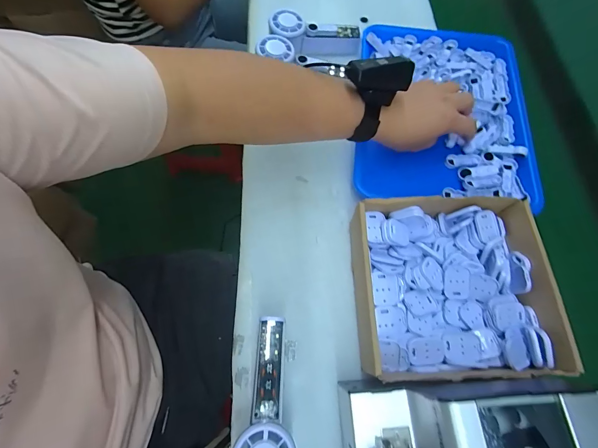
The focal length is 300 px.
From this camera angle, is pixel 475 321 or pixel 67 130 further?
pixel 475 321

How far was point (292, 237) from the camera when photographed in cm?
39.3

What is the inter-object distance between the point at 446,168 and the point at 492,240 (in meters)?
0.131

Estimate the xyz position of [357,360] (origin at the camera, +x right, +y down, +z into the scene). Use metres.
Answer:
(0.066, 0.155, 0.338)

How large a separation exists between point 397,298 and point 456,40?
44.8 centimetres

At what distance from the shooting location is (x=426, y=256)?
366 millimetres

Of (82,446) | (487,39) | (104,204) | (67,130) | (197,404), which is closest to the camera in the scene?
(67,130)

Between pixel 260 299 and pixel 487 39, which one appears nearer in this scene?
pixel 260 299

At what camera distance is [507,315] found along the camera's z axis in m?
0.329

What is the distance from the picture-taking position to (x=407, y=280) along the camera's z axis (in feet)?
1.163

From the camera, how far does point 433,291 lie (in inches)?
14.21

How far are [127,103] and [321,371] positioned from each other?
1.057ft

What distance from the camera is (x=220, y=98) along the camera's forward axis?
30.5 centimetres

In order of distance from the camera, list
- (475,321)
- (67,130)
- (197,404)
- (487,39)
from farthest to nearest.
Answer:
(487,39) > (197,404) > (475,321) > (67,130)

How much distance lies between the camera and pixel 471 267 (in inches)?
14.00

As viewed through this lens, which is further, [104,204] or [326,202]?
[104,204]

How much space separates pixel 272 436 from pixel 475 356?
0.227 m

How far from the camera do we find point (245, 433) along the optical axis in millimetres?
268

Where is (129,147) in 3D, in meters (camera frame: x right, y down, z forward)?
(-0.136, -0.062, 0.238)

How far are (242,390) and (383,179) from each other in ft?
1.100

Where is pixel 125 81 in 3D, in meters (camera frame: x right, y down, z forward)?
(-0.133, -0.109, 0.226)

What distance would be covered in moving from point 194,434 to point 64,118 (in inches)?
15.57

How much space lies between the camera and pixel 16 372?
0.204 m
